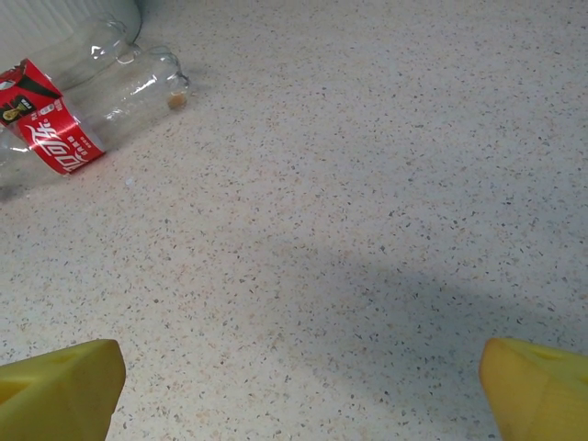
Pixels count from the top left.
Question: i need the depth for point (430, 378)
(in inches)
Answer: 8.8 inches

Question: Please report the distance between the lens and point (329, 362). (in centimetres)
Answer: 23.8 centimetres

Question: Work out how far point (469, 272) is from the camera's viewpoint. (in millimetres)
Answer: 251 millimetres

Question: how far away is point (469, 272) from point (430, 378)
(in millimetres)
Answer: 78 millimetres

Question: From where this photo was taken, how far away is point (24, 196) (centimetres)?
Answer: 37.4 centimetres

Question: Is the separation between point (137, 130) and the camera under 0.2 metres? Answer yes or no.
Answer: no

